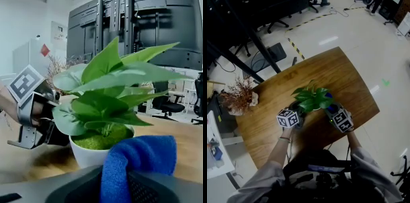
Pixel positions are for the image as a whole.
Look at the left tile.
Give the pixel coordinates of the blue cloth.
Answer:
(138, 157)

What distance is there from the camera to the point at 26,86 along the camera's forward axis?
176 mm

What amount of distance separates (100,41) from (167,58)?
0.443 meters

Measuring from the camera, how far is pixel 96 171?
8.4 centimetres

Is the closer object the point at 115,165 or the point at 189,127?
the point at 115,165

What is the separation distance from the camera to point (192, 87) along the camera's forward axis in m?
2.095

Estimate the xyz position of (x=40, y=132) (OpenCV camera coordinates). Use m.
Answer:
(-0.119, 0.056, 0.180)

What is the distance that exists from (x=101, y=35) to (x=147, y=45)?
310 millimetres

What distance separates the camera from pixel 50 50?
1.535 metres

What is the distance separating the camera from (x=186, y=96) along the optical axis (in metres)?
2.175

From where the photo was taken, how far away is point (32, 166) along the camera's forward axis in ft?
0.572

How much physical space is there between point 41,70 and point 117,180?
5.769 feet

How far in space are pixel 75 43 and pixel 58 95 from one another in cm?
92.1

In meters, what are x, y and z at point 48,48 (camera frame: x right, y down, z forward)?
(-0.843, -0.847, 1.505)

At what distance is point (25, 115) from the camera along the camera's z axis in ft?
0.523

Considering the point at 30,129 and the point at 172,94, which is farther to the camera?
the point at 172,94

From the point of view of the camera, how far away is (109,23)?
0.679m

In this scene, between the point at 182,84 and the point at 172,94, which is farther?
the point at 182,84

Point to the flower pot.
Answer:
(86, 153)
